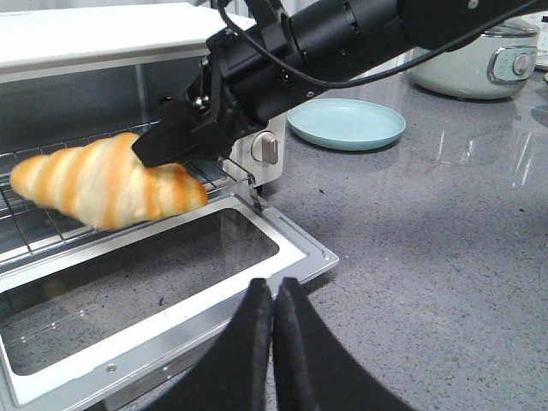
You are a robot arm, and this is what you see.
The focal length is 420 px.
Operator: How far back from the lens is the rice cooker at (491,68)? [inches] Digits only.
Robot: 31.5
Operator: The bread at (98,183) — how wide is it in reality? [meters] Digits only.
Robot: 0.071
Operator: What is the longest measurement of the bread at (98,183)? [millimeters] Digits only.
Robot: 117
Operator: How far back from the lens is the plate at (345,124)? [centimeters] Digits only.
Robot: 73.2
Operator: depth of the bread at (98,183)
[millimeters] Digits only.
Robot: 316
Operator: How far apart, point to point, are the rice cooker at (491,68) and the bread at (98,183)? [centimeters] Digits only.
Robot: 75.7
